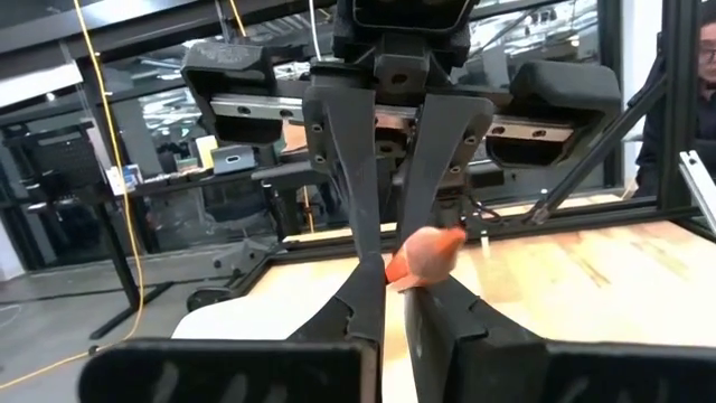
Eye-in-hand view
By my estimate, the surface at column 3, row 158 is 11 feet from the camera.
The camera depth at the surface at column 159, row 214 is 11 feet.
The estimated depth of the surface at column 138, row 294 from the camera is 9 feet.
From the viewpoint of this photo, the surface at column 53, row 314 is 9 feet away.
